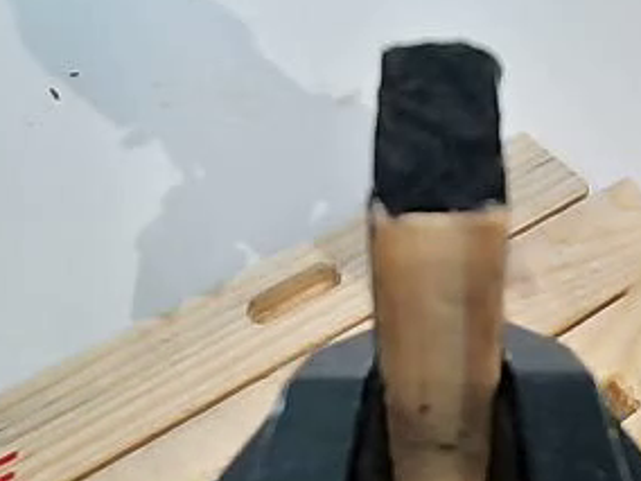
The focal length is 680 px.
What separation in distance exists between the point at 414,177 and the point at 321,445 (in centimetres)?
3.0

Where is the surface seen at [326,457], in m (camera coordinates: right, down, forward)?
(0.001, 0.023, 0.071)

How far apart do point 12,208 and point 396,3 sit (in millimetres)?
179

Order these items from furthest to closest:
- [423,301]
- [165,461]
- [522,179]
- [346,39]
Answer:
[346,39]
[522,179]
[165,461]
[423,301]

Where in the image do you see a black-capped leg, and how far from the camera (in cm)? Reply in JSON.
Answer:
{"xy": [441, 247], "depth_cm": 6.6}

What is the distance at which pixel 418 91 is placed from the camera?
0.248ft

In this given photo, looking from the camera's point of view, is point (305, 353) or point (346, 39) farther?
point (346, 39)

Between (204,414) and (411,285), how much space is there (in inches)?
5.66

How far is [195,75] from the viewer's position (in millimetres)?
300

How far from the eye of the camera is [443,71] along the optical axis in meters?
0.08

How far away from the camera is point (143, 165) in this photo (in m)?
0.28

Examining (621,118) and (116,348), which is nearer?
(116,348)

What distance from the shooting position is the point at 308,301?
219 mm

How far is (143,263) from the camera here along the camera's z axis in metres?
0.25

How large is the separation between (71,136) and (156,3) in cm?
7.8

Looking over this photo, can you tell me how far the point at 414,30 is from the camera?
30.9 centimetres

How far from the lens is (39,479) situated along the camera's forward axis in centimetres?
19.2

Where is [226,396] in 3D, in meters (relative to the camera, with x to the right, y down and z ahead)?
(-0.027, 0.045, 0.202)
